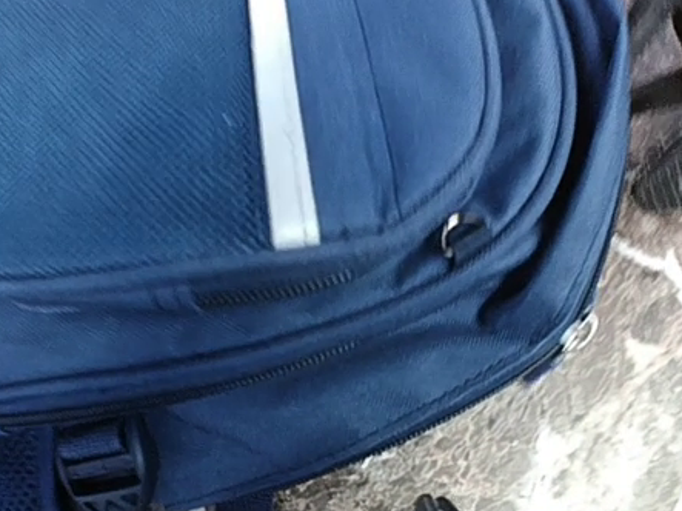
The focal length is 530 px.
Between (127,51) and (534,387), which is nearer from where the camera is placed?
(127,51)

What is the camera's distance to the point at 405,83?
11.7 cm

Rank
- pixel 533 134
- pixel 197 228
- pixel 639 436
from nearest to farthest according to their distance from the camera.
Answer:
pixel 197 228 → pixel 533 134 → pixel 639 436

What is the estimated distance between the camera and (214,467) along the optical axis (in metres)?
0.135

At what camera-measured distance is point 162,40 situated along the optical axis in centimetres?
11.5

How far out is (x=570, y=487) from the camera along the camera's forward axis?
170 millimetres

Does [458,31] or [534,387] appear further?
[534,387]

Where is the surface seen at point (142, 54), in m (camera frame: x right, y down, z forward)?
(-0.047, -0.048, 0.113)

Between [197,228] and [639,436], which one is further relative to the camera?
[639,436]

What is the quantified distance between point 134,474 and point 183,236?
0.068 metres

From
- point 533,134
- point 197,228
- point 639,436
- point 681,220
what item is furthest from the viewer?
point 681,220

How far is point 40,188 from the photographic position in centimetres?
10.4

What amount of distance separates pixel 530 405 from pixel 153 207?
0.149 metres

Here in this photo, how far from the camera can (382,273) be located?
0.115 metres

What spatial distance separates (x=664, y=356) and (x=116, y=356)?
19.5 centimetres

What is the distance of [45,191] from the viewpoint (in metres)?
0.104

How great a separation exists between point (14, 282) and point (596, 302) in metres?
0.196

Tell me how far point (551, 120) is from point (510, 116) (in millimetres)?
11

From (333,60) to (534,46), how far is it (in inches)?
2.24

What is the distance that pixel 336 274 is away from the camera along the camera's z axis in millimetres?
108

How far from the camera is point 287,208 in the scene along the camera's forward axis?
0.344 feet

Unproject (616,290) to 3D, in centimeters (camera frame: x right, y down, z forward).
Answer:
(11.1, 1.4, 19.3)

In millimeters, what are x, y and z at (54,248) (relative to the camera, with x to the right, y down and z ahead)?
(-61, -1, 101)
